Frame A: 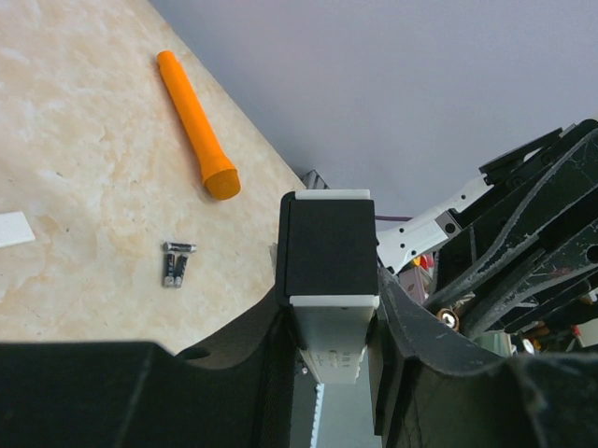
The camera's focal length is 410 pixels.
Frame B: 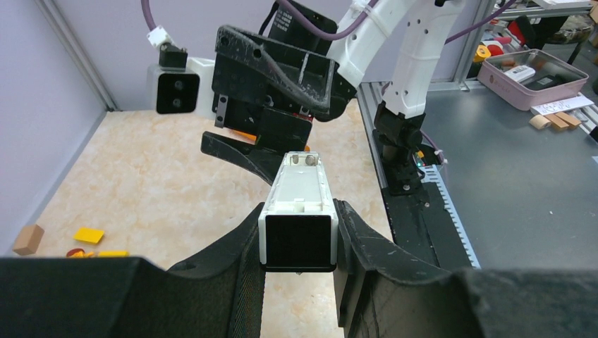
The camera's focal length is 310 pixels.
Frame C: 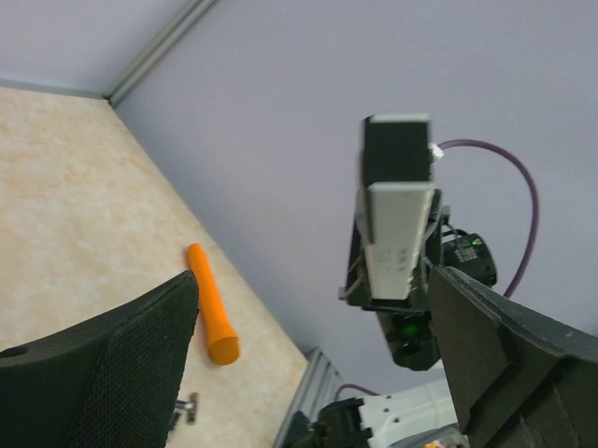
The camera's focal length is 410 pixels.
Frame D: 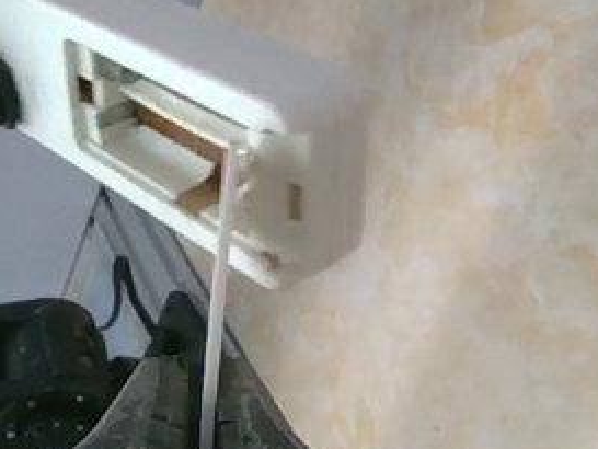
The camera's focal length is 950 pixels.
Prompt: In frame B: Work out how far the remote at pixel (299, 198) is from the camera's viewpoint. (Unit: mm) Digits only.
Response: 129

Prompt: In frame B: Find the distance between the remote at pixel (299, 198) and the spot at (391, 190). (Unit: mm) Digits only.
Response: 522

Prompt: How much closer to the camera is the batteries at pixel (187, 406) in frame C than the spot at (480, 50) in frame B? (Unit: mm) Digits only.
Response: 377

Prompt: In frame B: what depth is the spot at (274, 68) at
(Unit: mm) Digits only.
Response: 231

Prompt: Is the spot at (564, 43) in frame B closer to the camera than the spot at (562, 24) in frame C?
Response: no

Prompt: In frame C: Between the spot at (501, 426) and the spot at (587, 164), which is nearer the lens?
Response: spot at (501, 426)

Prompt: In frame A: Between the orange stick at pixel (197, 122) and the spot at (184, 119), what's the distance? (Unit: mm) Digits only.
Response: 21

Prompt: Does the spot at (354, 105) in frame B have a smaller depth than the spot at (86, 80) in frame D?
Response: no

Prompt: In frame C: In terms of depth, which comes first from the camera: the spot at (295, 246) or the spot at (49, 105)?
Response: spot at (49, 105)

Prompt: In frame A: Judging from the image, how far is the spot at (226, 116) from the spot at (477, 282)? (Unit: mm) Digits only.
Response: 606

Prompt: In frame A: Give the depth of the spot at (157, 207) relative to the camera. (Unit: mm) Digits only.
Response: 500

